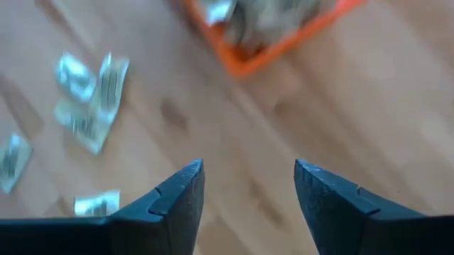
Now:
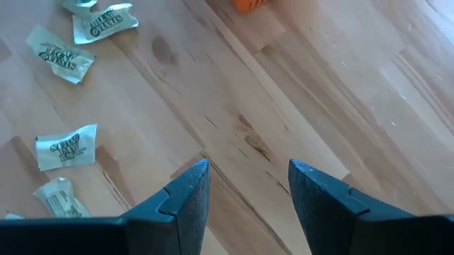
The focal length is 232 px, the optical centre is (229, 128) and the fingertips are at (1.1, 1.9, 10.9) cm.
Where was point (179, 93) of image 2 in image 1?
[190, 157]
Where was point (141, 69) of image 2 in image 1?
[152, 133]
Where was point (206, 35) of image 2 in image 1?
[215, 96]
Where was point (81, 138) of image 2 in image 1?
[108, 206]
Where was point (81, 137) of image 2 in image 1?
[108, 206]
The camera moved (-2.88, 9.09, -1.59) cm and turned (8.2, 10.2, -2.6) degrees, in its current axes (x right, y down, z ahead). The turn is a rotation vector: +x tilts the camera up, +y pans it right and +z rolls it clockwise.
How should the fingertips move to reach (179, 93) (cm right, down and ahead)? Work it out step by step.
Match in image 1: (190, 157)
Lens distortion: small
Without the rotation = (190, 157) rotated by (-8.2, -10.2, 2.6) degrees = (142, 191)
Parallax in y = 191 - 93 = 98 px
Pixels from centre = 191 - 128 = 63 px
Depth = (focal length * move down - pixels from centre * move ahead) / parallax = (232 * 9.09 - 63 * (-1.59)) / 98 = (2108.88 - (-100.17)) / 98 = 2209.05 / 98 = 22.5 cm
Right of the camera = (x - centre x) * depth / focal length = (179 - 229) * 22.5 / 232 = -4.8 cm
Down from the camera = (y - centre y) * depth / focal length = (93 - 128) * 22.5 / 232 = -3.4 cm
From the fingertips = (right, down, depth) - fingertips = (-4.8, -3.4, 22.5) - (1.1, 1.9, 10.9) = (-5.9, -5.3, 11.6) cm
Between the fingers? no
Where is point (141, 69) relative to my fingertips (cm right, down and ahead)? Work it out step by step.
Match in image 1: (152, 133)
Lens distortion: small
Without the rotation = (152, 133) rotated by (-8.2, -10.2, 2.6) degrees = (100, 164)
Parallax in y = 164 - 69 = 95 px
Pixels from centre = 164 - 128 = 36 px
Depth = (focal length * move down - pixels from centre * move ahead) / parallax = (232 * 9.09 - 36 * (-1.59)) / 95 = (2108.88 - (-57.24)) / 95 = 2166.12 / 95 = 22.8 cm
Right of the camera ≈ -8.8 cm
Down from the camera ≈ -5.9 cm
From the fingertips = (right, down, depth) - fingertips = (-8.8, -5.9, 22.8) - (1.1, 1.9, 10.9) = (-9.9, -7.8, 11.9) cm
Between the fingers? no
